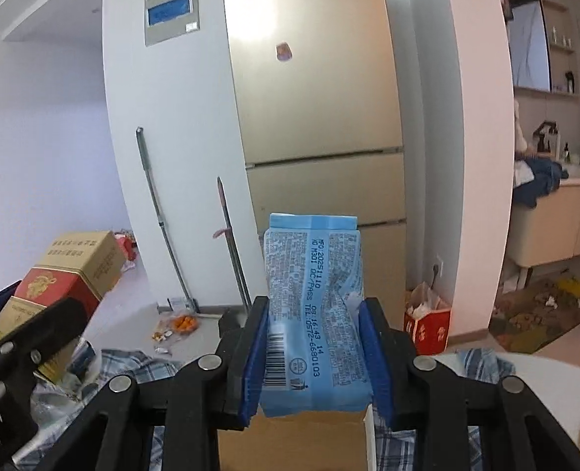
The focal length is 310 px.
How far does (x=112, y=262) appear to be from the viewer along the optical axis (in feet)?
0.49

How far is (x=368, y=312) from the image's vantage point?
102 mm

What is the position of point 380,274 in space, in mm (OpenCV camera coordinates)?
(328, 145, 1076)

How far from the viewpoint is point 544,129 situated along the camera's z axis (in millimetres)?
1091

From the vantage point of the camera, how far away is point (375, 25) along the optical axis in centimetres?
75.7

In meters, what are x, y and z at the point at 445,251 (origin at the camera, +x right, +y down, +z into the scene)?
(0.707, 0.077, 1.267)

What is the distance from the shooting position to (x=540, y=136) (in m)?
1.17

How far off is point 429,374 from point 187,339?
5.884 feet

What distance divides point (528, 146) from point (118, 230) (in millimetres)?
3691

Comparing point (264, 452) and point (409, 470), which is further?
point (264, 452)

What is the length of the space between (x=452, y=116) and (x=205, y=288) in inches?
63.79

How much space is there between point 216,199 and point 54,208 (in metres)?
2.00

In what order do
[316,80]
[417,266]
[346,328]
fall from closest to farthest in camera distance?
1. [346,328]
2. [316,80]
3. [417,266]

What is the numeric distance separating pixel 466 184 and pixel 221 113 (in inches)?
45.86

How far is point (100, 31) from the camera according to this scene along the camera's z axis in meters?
2.17

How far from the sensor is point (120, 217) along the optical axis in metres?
3.14

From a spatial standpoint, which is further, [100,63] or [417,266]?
[100,63]

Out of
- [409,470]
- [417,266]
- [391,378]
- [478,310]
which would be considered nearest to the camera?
[391,378]

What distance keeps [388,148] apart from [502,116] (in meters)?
0.51

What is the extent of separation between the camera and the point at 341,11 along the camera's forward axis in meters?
0.75

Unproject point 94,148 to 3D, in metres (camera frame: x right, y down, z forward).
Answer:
(-2.138, -0.911, 2.718)

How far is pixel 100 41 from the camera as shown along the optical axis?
95.03 inches

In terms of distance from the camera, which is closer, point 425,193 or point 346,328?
point 346,328
